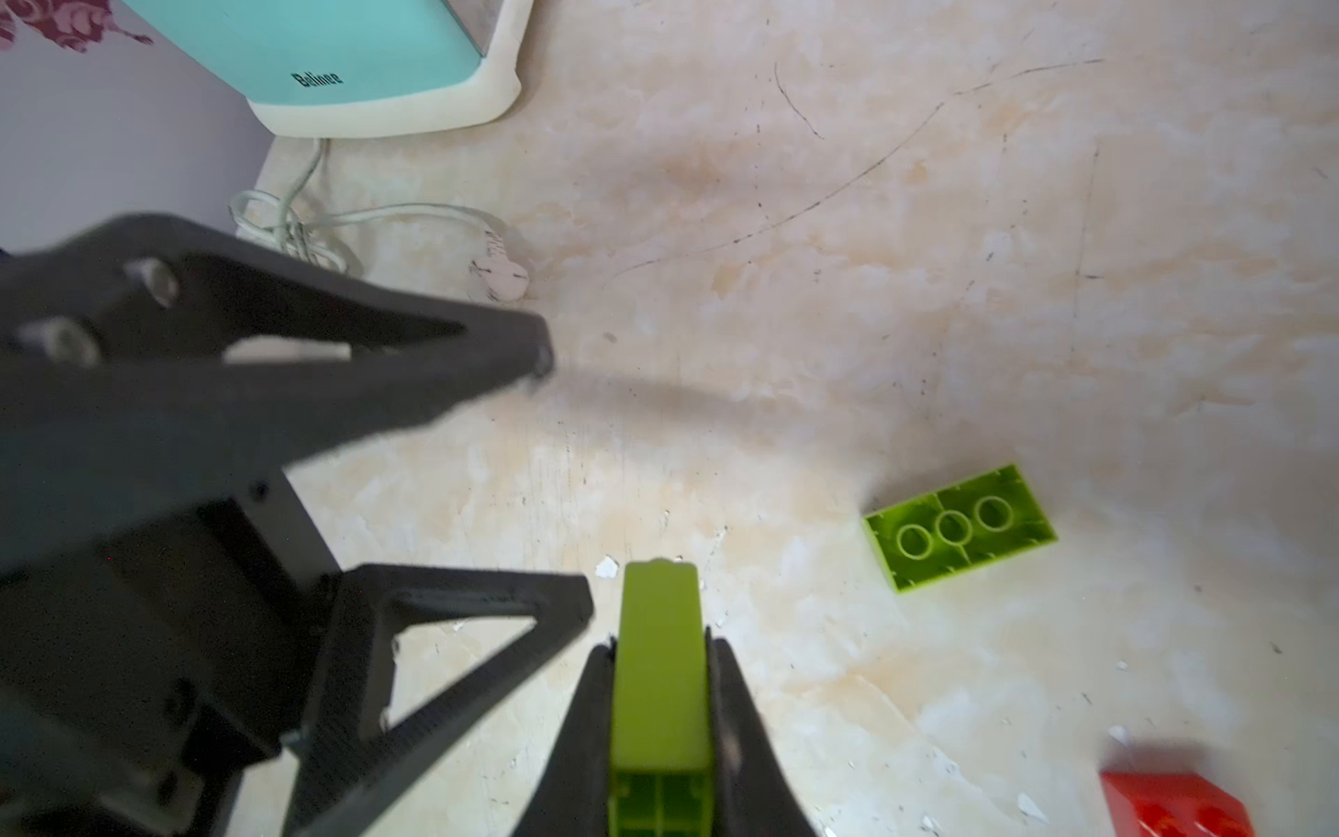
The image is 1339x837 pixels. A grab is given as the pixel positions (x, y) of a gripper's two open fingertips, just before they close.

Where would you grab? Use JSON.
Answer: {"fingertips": [[914, 468], [976, 593]]}

